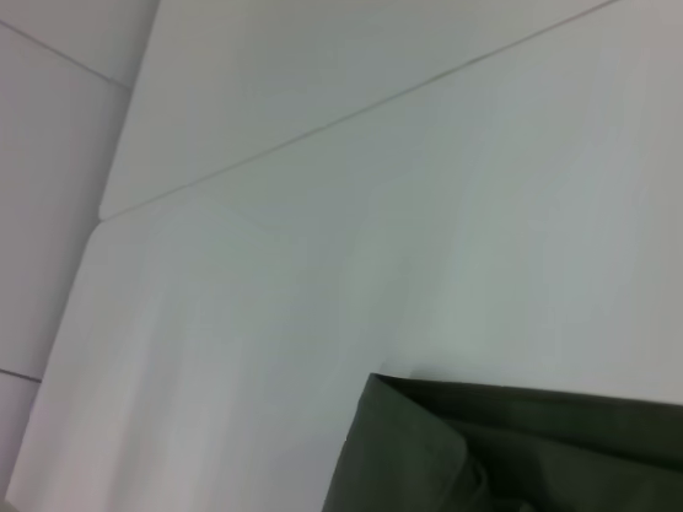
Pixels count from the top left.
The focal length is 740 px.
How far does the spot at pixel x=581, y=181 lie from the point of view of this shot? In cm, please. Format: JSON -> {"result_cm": 36.6}
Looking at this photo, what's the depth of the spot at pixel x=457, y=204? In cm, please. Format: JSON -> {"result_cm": 42.7}
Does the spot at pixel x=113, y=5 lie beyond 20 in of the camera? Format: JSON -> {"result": true}
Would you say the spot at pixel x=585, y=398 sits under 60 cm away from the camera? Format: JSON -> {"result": true}
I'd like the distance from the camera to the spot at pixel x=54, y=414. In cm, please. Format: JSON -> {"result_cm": 81.0}
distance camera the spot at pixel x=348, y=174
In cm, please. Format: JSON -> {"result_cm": 52.6}
